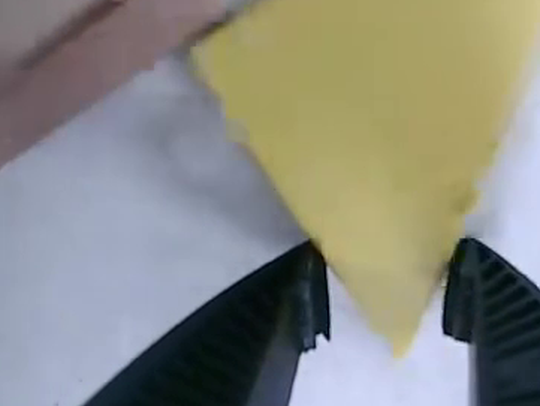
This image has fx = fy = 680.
What's the z-distance of the yellow triangle at (x=421, y=93) from the camera? A rough figure will do. Answer in a sentence. From the lens, the yellow triangle at (x=421, y=93) is about 111 millimeters away.
What's the z-distance of the spot at (x=412, y=222) from the camera? A rough figure will do. Answer in a sentence. From the lens, the spot at (x=412, y=222) is about 123 millimeters away.
What's the z-distance of the spot at (x=72, y=186) from the camera? A rough figure will do. Answer in a sentence. From the lens, the spot at (x=72, y=186) is about 130 millimeters away.
What's the z-distance of the spot at (x=103, y=271) from the camera? A rough figure will do. Answer in a sentence. From the lens, the spot at (x=103, y=271) is about 139 millimeters away.
What's the z-distance of the spot at (x=255, y=340) from the camera? A rough figure will do. Answer in a sentence. From the lens, the spot at (x=255, y=340) is about 105 millimeters away.
What's the z-distance of the spot at (x=219, y=54) from the camera? A rough figure will do. Answer in a sentence. From the lens, the spot at (x=219, y=54) is about 112 millimeters away.
Work out how far the spot at (x=108, y=194) is from the camera's viewpoint. A rough figure will do. Answer in a sentence. The distance between the lens and the spot at (x=108, y=194) is 129 millimeters.
